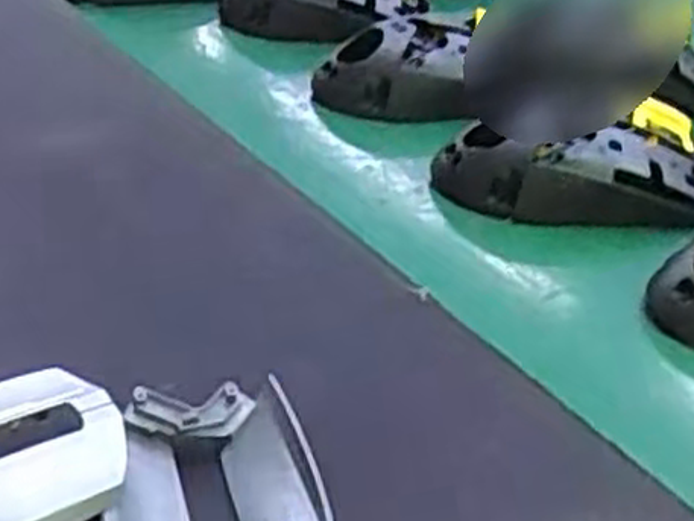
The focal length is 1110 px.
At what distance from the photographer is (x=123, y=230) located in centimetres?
48.8

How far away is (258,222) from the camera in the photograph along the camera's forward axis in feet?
1.535

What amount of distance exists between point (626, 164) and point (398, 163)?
0.107m

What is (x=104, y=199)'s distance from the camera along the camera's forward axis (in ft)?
1.628

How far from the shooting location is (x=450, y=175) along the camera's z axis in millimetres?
486

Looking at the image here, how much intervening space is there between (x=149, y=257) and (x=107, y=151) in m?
0.061

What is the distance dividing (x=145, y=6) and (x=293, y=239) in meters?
0.275

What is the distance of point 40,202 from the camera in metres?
0.491

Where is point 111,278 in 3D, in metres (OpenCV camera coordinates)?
(-0.104, 0.008, 0.482)

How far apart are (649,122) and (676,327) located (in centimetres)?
12.1

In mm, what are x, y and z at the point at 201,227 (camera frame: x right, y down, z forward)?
(-64, -15, 482)

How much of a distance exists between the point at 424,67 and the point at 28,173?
198 mm

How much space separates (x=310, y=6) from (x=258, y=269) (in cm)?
21.5

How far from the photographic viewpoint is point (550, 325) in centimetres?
46.6

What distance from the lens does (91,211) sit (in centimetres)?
49.2

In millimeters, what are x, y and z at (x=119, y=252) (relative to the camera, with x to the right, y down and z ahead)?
(-102, -3, 485)

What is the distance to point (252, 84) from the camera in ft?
1.948

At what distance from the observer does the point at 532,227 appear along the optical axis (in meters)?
0.475
